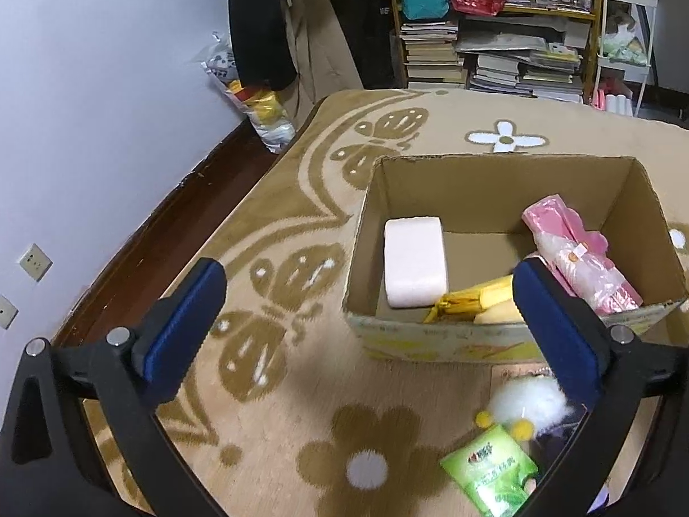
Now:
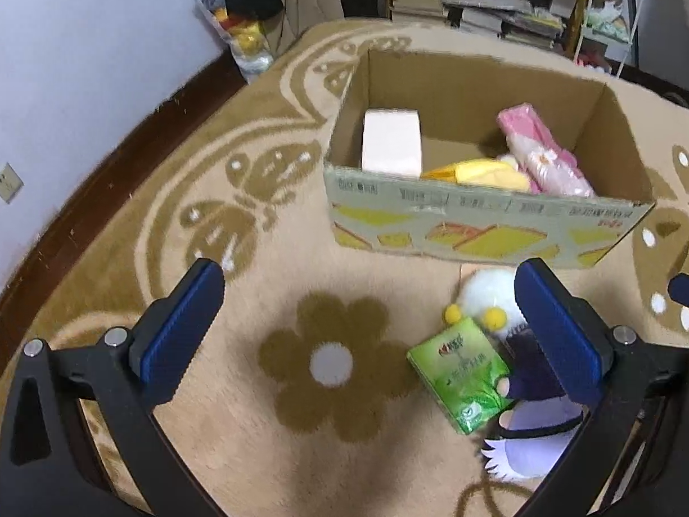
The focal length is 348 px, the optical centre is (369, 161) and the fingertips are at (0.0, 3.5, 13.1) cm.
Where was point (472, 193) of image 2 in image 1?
[496, 328]
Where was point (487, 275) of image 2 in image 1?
[517, 388]
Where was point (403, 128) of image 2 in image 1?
[425, 239]
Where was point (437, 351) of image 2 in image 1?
[466, 460]
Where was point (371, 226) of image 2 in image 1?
[398, 348]
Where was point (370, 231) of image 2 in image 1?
[397, 351]
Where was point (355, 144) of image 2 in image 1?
[376, 261]
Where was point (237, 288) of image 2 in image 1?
[271, 402]
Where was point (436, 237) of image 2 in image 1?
[464, 353]
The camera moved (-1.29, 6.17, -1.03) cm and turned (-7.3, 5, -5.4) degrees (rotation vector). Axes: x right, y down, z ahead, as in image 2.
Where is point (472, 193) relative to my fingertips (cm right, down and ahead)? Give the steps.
Match in image 1: (496, 328)
Lens distortion: too large to triangulate
Estimated depth ≈ 20.5 cm
Right of the camera ≈ 6.3 cm
Down from the camera ≈ 1.9 cm
Offset = (right, down, depth) − fingertips = (6.3, 1.9, 20.5) − (0.0, 3.5, 13.1) = (6.3, -1.6, 7.4) cm
Would the fingertips close on that exact spot? no
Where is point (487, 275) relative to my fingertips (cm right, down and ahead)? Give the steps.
Match in image 1: (517, 388)
Lens distortion: too large to triangulate
Estimated depth ≈ 22.9 cm
Right of the camera ≈ 8.5 cm
Down from the camera ≈ 8.1 cm
Offset = (right, down, depth) − fingertips = (8.5, 8.1, 22.9) − (0.0, 3.5, 13.1) = (8.5, 4.6, 9.8) cm
Would the fingertips close on that exact spot? no
